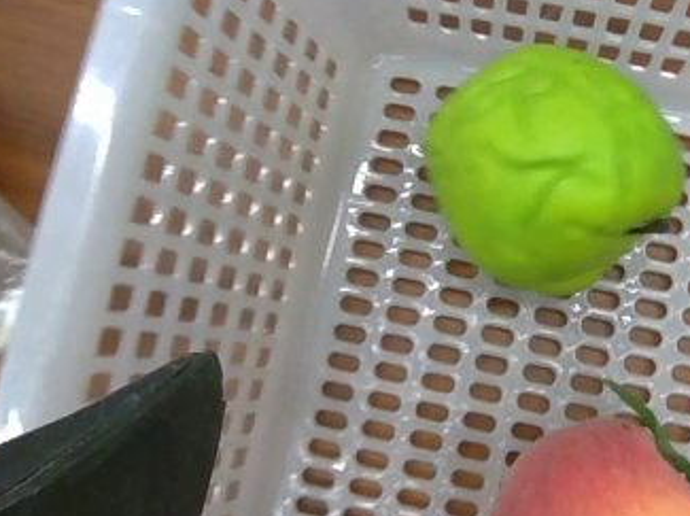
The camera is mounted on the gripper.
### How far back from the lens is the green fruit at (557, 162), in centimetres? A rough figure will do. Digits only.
21

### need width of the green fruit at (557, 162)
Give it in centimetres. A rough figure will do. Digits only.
6

